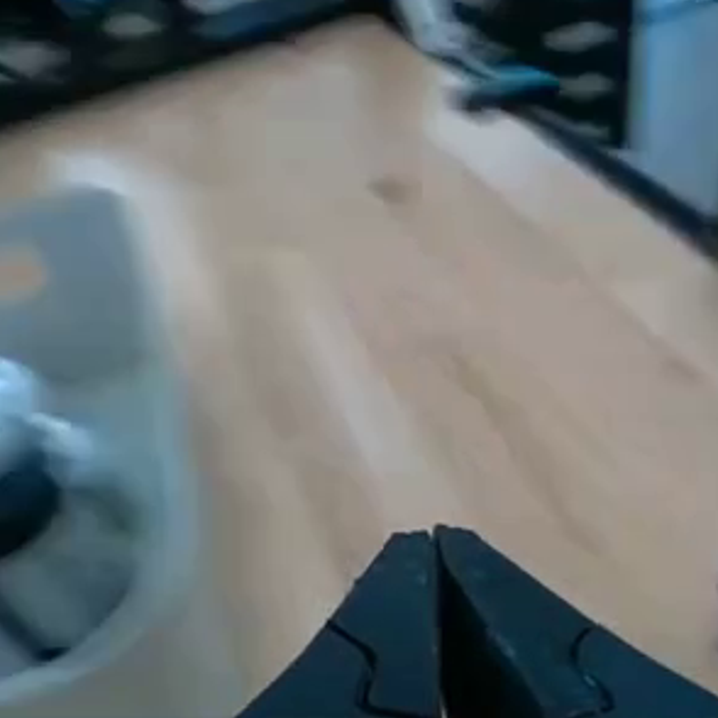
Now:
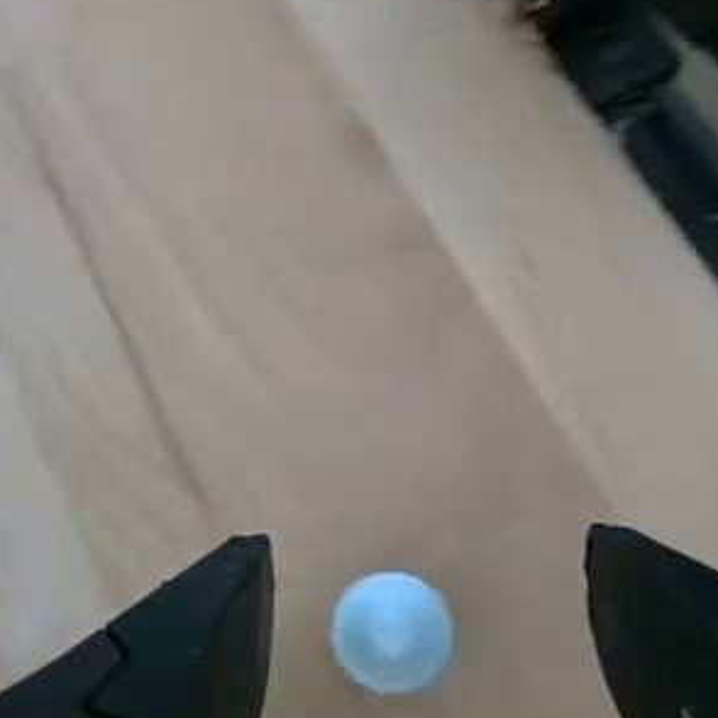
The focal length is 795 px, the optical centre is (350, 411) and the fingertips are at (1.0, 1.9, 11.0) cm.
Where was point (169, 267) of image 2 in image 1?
[557, 431]
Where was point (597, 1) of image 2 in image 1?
out of view
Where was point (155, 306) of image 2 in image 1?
[549, 450]
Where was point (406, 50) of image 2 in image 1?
[708, 324]
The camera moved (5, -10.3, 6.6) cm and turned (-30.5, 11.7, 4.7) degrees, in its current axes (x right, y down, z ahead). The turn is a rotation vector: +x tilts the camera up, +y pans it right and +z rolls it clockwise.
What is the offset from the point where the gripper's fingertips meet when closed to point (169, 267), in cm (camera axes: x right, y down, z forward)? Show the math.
Match in image 1: (557, 431)
Lens distortion: small
With the camera's turn undone = (557, 431) rotated by (30.5, -11.7, -4.7) degrees = (386, -38)
Disparity in y = -38 - 267 = -305 px
Pixels from centre = -38 - 411 = -449 px
Depth = (focal length * move down - pixels from centre * move ahead) / disparity = (795 * (-10.3) - (-449) * 6.6) / (-305) = (-8188.5 - (-2963.4)) / (-305) = -5225.1 / (-305) = 17.1 cm
Right of the camera = (x - centre x) * depth / focal length = (169 - 350) * 17.1 / 795 = -3.9 cm
Down from the camera = (y - centre y) * depth / focal length = (267 - 411) * 17.1 / 795 = -3.1 cm
From the fingertips = (right, down, depth) - fingertips = (-3.9, -3.1, 17.1) - (1.0, 1.9, 11.0) = (-4.9, -5.0, 6.1) cm
Is that point where the fingertips would close? no
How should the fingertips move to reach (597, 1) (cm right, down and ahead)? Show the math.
Match in image 1: out of view, so can't triangulate
Depth: about 16.2 cm
Right of the camera: about 5.1 cm
Down from the camera: about -8.5 cm
From the fingertips = (right, down, depth) - fingertips = (5.1, -8.5, 16.2) - (1.0, 1.9, 11.0) = (4.1, -10.4, 5.2) cm
Is that point where the fingertips would close? no
